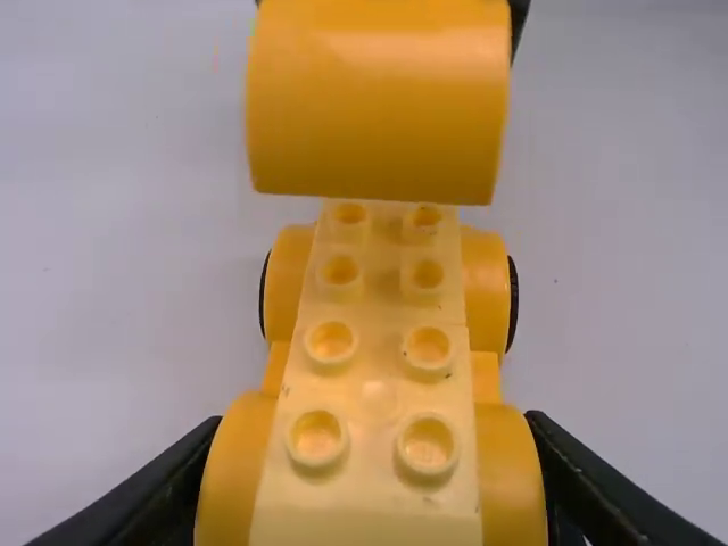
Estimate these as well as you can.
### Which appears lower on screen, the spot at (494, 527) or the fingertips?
The spot at (494, 527) is lower in the picture.

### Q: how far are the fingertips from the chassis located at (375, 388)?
Looks like 2.5 cm.

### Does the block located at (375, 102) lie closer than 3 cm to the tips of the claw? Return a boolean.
false

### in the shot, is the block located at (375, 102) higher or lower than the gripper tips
In the shot, the block located at (375, 102) appears higher than the gripper tips.

